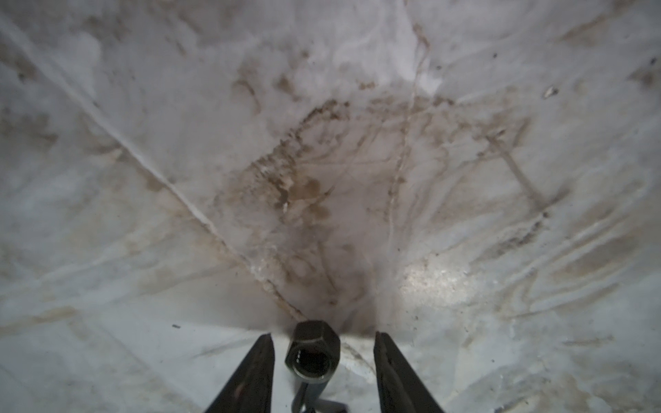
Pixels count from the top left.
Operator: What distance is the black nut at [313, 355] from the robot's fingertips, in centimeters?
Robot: around 0.7 centimeters
